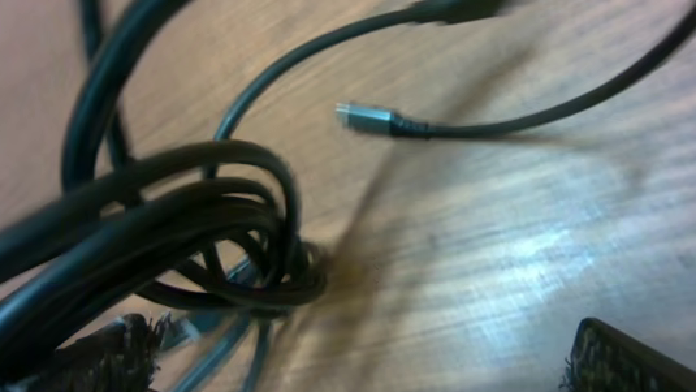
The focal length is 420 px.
Prompt: How much distance separates the camera from the surface at <535, 366>? Reply in plain English.
Response: Looks like 13.8 cm.

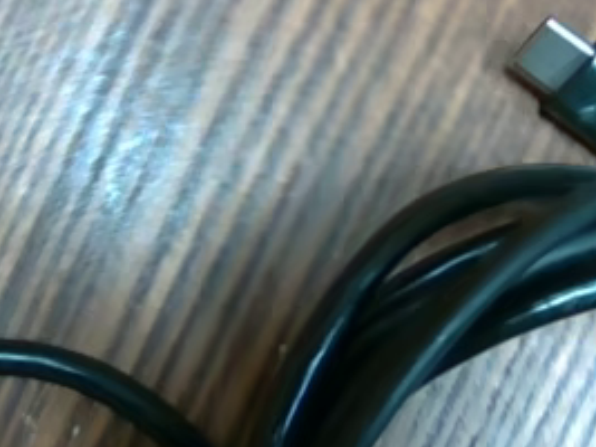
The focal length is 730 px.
Prompt: How much distance separates the camera from the surface at <266, 343>? Reply in plain English.
Response: Looks like 9.8 cm.

